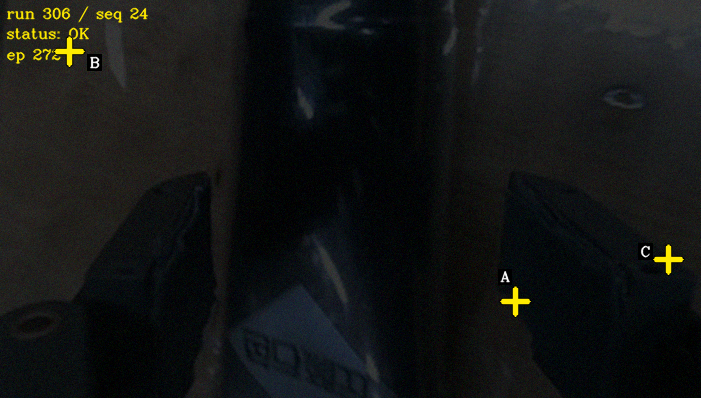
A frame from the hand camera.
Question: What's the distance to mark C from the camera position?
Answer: 7.3 cm.

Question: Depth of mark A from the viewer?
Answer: 9.6 cm.

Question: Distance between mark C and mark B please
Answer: 15.2 cm.

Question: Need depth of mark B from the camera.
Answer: 15.5 cm.

